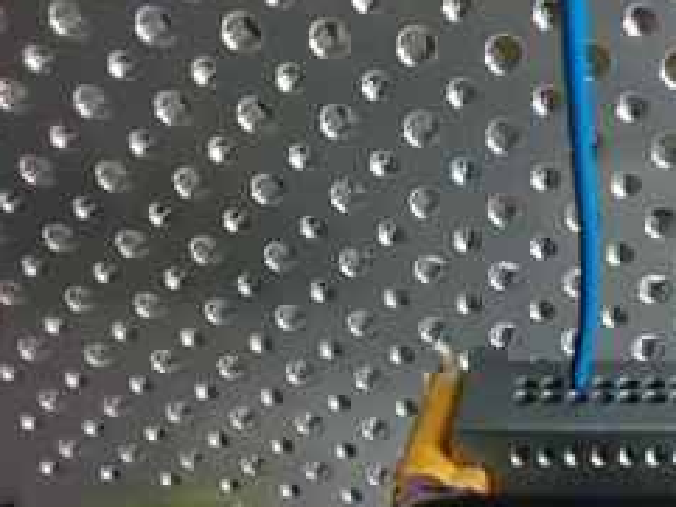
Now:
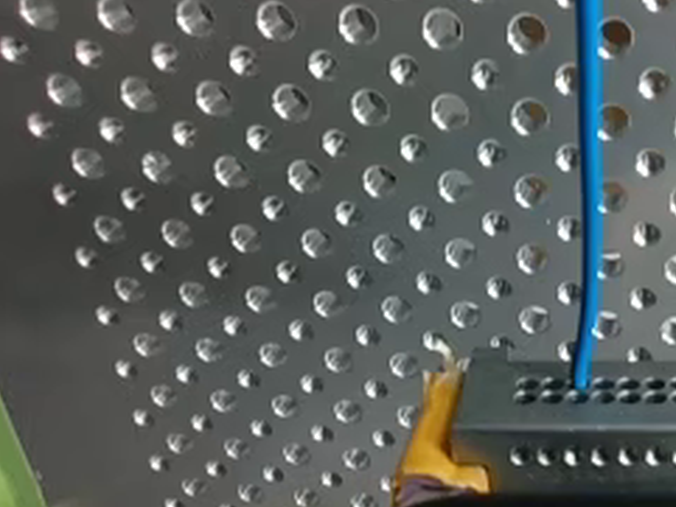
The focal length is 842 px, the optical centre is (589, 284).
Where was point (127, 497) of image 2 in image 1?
[0, 459]
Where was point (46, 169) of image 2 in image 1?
out of view
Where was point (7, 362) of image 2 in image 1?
out of view
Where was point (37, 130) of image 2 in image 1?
out of view
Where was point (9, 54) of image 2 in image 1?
out of view
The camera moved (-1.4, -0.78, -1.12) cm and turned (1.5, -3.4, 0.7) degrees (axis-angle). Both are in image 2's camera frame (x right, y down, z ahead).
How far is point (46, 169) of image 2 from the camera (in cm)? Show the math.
Same point in image 1: out of view, so can't triangulate
Estimated depth ≈ 23.0 cm
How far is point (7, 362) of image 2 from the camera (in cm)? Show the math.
Same point in image 1: out of view, so can't triangulate
Estimated depth ≈ 27.0 cm
